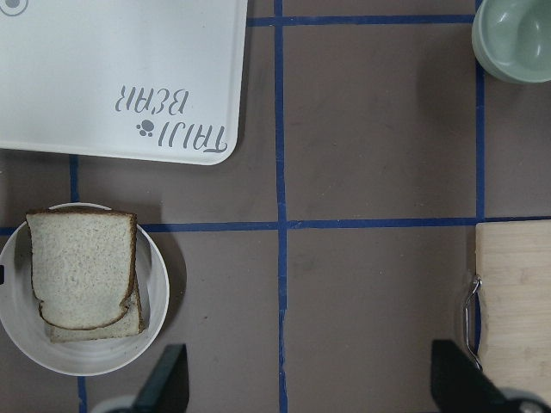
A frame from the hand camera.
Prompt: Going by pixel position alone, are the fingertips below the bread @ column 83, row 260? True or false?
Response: true

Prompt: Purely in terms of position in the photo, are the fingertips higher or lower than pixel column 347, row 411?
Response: higher

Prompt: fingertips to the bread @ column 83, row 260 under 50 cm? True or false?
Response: true

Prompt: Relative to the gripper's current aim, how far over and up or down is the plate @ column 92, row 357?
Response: 23 cm to the left, 16 cm down

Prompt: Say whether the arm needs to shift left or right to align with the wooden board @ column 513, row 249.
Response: right

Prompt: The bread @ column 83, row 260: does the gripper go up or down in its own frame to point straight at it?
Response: down

